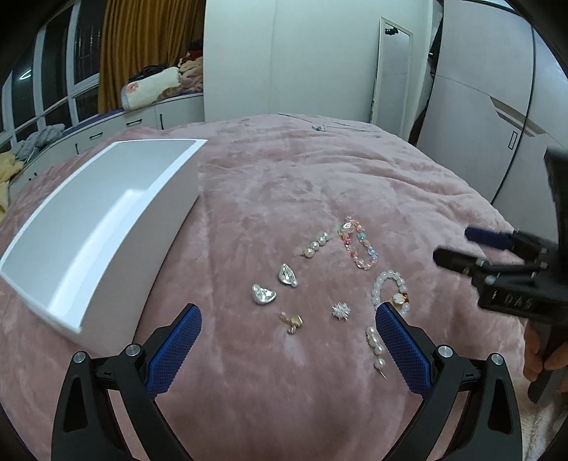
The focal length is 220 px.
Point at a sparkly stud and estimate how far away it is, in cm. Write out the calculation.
Pixel: (287, 276)
Edges: (280, 267), (294, 287)
Size in the image = sqrt((294 - 280)^2 + (287 - 267)^2) = 24 px
True size: about 2.9 cm
Distance from the camera = focal length * true size / size in the image = 220 * 2.9 / 24 = 26.6 cm
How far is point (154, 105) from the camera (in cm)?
108.3
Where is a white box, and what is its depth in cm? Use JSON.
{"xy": [121, 207], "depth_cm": 29.0}
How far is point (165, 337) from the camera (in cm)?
7.3
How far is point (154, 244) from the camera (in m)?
0.198
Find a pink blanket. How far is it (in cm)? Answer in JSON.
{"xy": [255, 393], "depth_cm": 15.7}
